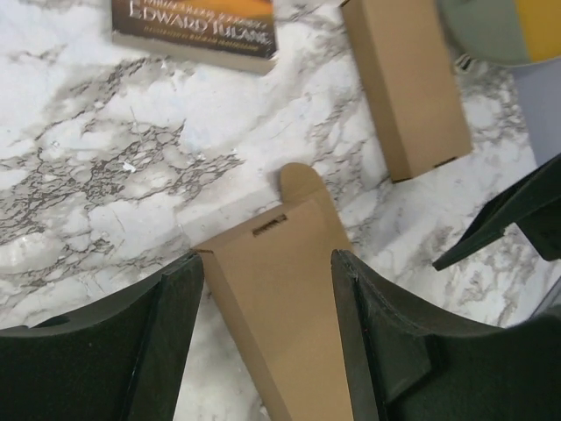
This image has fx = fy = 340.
the cardboard box located at 396,37 left-right offset relative to the gripper	Right: 13.2 cm.
the cardboard box located at 396,37 forward distance from tips along the gripper's pointing direction	30.2 cm.
